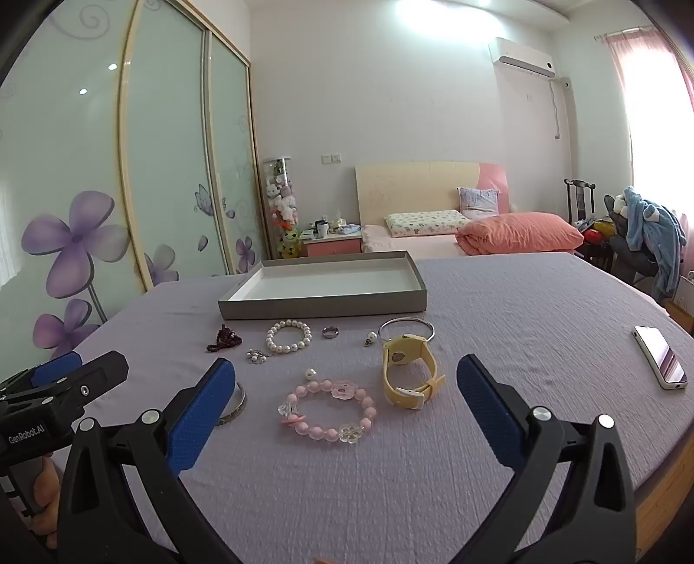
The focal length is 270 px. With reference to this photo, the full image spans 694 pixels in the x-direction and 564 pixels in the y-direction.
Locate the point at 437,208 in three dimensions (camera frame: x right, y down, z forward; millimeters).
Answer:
(830, -671, 2275)

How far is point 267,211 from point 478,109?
2.318m

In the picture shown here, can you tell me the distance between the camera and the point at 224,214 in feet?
5.203

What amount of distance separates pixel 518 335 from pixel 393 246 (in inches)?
59.64

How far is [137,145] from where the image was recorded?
30.27 inches

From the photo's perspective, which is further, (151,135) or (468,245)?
(468,245)

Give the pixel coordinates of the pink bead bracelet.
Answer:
[328,410]

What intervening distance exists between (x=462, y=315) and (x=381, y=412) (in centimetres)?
20.5

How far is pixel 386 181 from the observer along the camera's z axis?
87.48 inches

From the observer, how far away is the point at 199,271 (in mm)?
1327

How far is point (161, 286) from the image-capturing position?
620 mm

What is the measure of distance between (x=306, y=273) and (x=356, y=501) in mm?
473

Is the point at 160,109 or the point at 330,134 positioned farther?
the point at 330,134

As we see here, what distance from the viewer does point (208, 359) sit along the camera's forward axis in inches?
12.26

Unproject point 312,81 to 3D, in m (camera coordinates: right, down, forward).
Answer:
(-0.310, -1.847, 1.955)

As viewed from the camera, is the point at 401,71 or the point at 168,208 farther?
the point at 401,71

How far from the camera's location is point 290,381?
0.269 m

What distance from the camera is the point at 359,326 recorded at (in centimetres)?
36.2
